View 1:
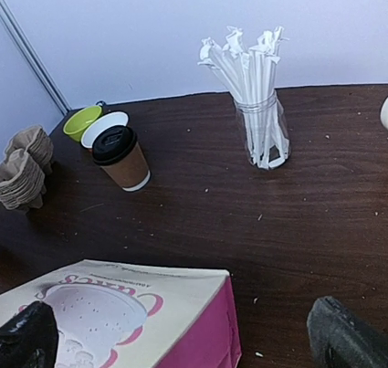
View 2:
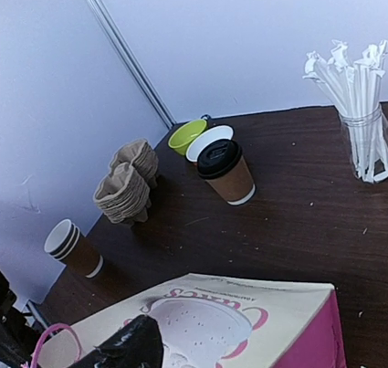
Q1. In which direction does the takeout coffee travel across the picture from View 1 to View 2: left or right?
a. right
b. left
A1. a. right

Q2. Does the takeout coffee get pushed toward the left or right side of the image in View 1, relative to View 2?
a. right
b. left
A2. b. left

